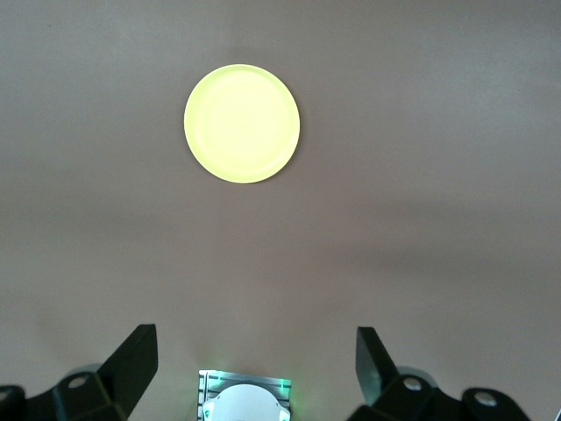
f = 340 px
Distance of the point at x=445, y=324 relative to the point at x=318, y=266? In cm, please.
approximately 27.9 cm
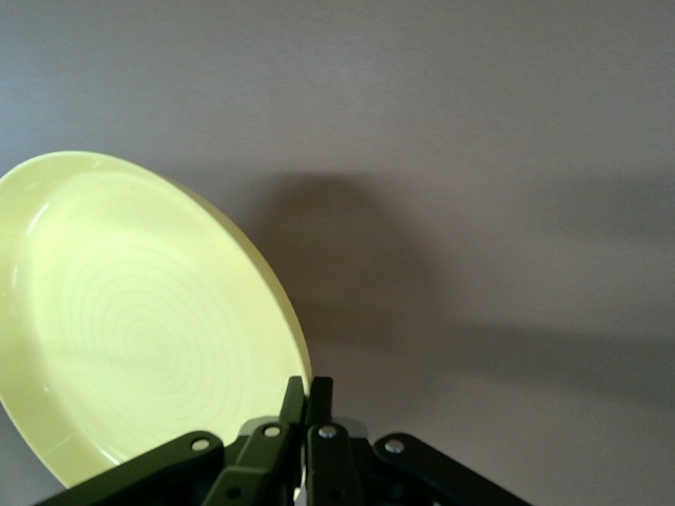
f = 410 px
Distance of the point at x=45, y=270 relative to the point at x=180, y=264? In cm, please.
approximately 8.3 cm
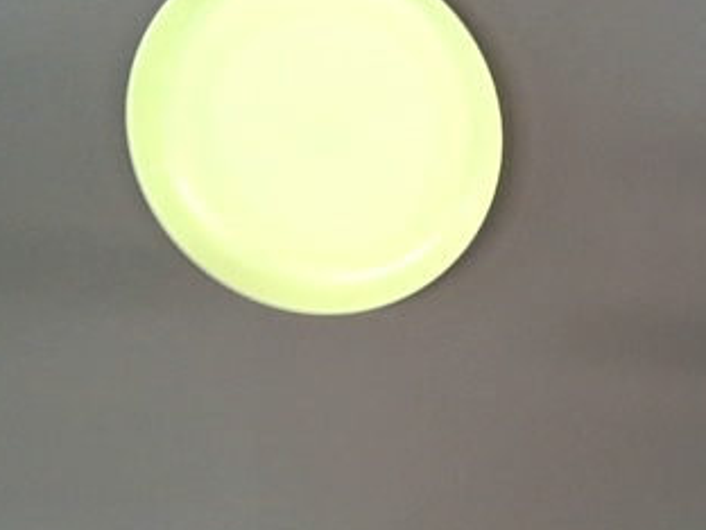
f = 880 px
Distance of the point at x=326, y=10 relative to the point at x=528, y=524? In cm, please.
approximately 31.8 cm
